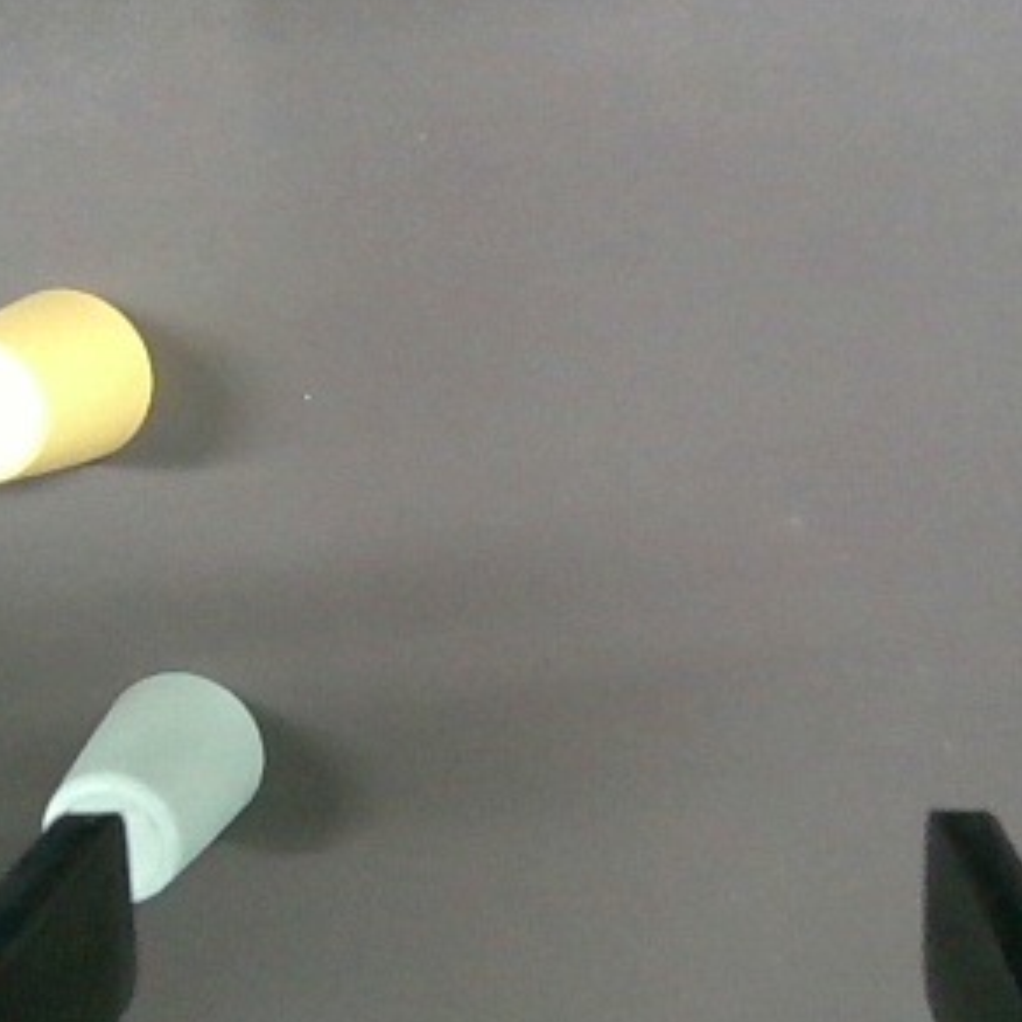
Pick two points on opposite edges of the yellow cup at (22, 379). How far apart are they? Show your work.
Actual span ≈ 6.6 cm
Edge pixels: (0, 312), (53, 472)
Span in pixels = sqrt((53 - 0)^2 + (472 - 312)^2) = 169 px
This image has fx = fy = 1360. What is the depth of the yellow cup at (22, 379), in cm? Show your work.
Distance = focal length * actual span / span in pixels = 1360 * 6.6 / 169 = 53.1 cm
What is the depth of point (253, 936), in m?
0.632
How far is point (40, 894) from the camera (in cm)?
13.0
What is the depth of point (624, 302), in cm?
57.3
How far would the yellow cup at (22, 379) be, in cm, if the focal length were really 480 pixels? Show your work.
Distance = focal length * actual span / span in pixels = 480 * 6.6 / 169 = 18.7 cm
